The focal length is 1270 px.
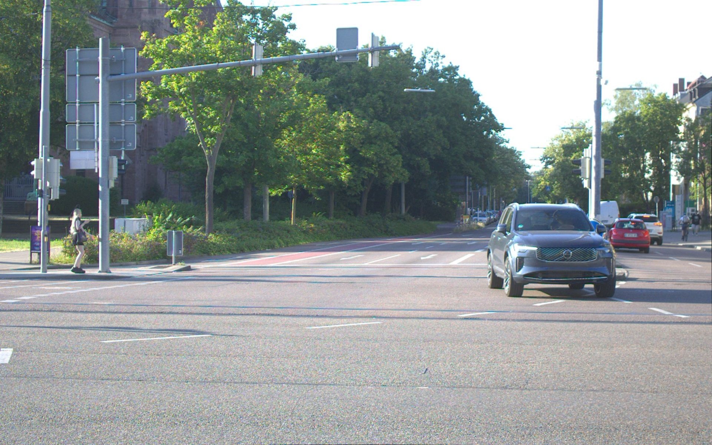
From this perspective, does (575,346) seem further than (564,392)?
Yes

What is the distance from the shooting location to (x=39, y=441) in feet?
26.8

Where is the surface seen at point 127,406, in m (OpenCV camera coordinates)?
(-1.68, 1.39, 9.46)

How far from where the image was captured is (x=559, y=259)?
22.9 m

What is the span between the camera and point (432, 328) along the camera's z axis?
1660cm

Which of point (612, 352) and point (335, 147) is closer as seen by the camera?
point (612, 352)

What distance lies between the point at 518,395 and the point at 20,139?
188 feet

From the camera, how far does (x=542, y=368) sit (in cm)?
1204

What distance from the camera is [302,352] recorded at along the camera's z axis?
13.4 m

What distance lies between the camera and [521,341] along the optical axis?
14.7m

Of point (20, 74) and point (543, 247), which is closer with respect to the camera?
point (543, 247)

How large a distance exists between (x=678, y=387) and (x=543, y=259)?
12117 millimetres

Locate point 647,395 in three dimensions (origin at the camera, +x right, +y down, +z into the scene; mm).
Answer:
(2378, 1427, 10281)

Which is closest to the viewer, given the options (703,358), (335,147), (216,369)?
(216,369)

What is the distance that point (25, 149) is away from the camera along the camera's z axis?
64.4 m

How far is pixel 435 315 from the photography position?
19.0 meters

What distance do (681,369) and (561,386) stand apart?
2.02 meters

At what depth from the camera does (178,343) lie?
14043 millimetres

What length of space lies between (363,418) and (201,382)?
232cm

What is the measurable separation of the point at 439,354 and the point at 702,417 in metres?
4.38

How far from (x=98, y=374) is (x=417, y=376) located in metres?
2.83

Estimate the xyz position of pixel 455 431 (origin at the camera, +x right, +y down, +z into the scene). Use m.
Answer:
(0.68, 1.42, 8.49)

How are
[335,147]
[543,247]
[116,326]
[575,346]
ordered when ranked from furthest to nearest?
1. [335,147]
2. [543,247]
3. [116,326]
4. [575,346]
